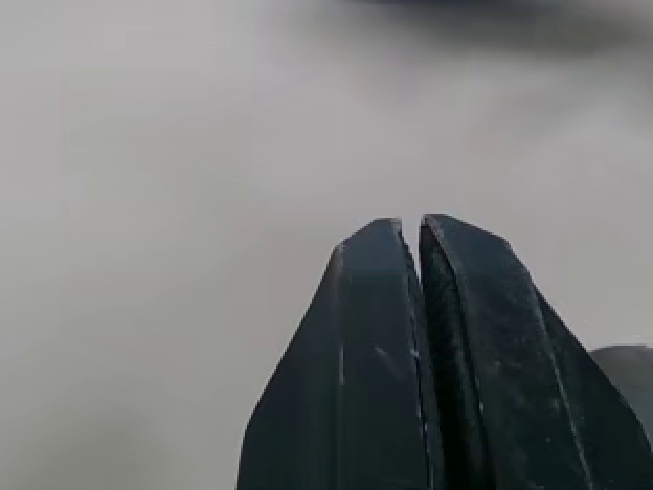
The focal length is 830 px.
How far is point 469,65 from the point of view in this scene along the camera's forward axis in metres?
0.331

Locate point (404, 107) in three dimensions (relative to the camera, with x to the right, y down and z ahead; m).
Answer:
(0.029, -0.051, 0.305)

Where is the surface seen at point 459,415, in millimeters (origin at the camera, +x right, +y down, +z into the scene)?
(11, 14, 67)

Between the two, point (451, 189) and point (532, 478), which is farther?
point (451, 189)

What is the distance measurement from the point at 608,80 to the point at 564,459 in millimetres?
301

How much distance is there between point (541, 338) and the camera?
0.073 meters

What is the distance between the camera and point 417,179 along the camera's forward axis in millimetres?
273

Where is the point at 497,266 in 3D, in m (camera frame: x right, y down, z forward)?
(0.017, 0.002, 0.081)

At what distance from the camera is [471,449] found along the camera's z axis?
6.4 centimetres

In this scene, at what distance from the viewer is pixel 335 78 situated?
0.314m

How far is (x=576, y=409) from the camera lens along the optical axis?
67 mm

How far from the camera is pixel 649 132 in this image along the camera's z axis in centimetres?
30.8

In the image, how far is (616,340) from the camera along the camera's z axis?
22.7cm

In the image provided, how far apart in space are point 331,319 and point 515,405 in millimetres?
18

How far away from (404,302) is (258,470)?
21 mm

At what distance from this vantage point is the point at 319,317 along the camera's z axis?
0.077 meters

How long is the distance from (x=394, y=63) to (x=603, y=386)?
0.270m

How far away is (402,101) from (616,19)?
0.136 m

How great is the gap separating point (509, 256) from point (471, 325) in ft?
0.044
